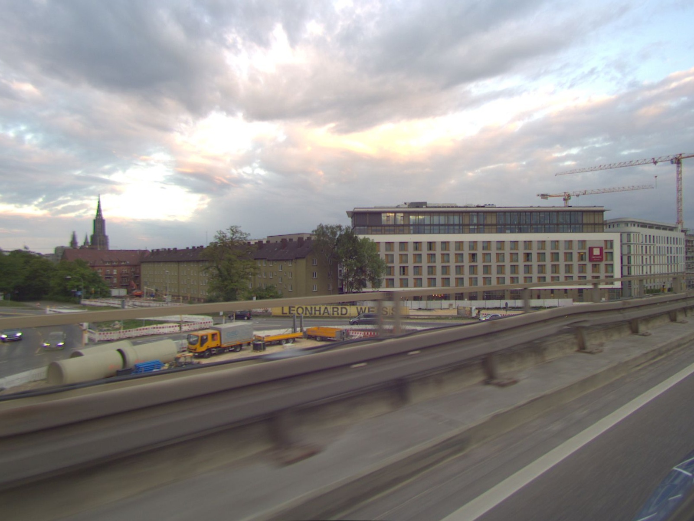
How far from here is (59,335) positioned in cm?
4841

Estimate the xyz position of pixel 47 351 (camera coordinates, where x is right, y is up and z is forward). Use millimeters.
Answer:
(-32537, -9459, 46472)

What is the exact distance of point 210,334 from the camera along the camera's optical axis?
44.7 meters

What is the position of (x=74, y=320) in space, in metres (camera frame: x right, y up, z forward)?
(-41.15, -8.71, 64.65)

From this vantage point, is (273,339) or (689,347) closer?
(689,347)

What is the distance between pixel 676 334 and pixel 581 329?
8.26ft

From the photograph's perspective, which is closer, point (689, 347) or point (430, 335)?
point (689, 347)

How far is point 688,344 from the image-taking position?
7567 mm

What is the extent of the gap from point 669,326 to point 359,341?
44.4 m

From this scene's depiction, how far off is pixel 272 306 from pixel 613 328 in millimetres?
71599

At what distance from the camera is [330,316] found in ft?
249

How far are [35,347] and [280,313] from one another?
3655 cm

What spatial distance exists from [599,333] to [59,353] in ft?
173

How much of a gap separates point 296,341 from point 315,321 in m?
16.8

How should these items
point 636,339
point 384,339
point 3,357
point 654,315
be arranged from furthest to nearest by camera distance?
point 384,339
point 3,357
point 654,315
point 636,339

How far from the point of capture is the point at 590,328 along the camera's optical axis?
6754 mm

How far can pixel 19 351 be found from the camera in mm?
46255

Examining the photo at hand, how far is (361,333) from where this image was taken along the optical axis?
53782mm

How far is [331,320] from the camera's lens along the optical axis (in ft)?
237

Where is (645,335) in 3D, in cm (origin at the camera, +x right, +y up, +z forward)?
(512, -124, 748)

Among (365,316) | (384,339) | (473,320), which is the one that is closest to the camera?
(384,339)

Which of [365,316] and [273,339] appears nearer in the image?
[273,339]

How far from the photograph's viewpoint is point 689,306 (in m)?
10.4
